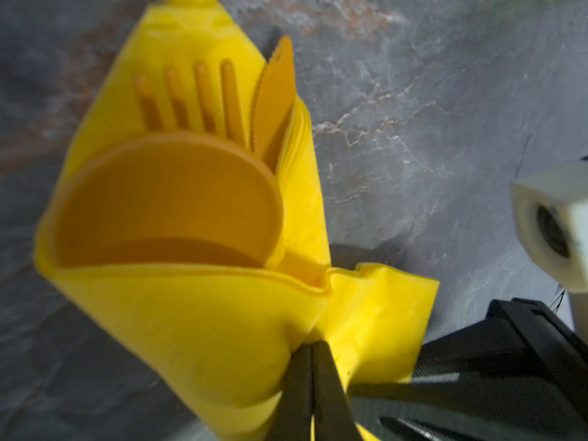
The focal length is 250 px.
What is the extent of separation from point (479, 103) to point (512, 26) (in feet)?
0.132

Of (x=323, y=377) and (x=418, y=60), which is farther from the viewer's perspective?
(x=418, y=60)

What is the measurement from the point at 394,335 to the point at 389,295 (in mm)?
19

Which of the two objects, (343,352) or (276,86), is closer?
(276,86)

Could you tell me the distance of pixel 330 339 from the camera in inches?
3.76

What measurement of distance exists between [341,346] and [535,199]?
0.088 metres

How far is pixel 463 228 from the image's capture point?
0.155 meters

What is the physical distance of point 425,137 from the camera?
0.110m

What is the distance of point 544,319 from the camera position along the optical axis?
0.383 feet

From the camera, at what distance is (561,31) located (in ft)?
0.505

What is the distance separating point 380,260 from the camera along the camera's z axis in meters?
0.117

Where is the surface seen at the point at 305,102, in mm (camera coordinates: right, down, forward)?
(4, -34, 76)

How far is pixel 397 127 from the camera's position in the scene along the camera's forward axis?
0.099m

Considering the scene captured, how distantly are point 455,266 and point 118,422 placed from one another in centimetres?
18.5

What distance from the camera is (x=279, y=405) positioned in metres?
0.064

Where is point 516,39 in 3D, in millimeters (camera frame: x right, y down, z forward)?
(122, -93, 128)
